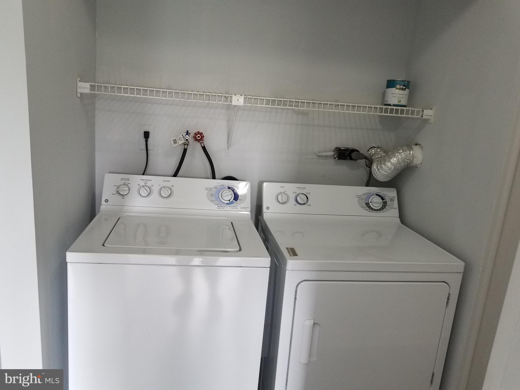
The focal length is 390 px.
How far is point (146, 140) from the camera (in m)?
1.86
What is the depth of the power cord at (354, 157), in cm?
203.8
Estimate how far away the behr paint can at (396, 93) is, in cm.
181.0
